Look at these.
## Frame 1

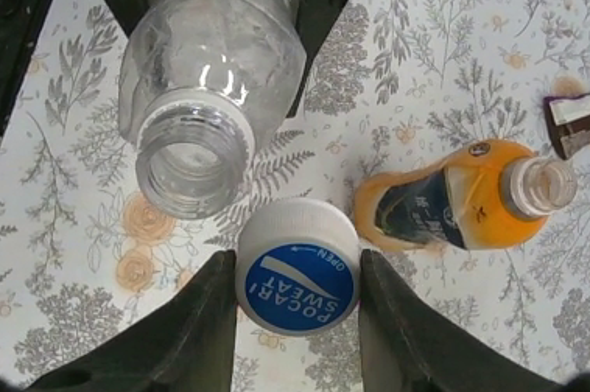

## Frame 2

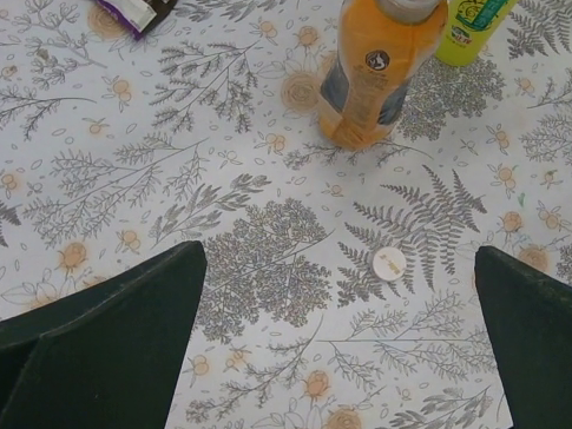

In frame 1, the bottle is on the right.
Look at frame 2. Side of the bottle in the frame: right.
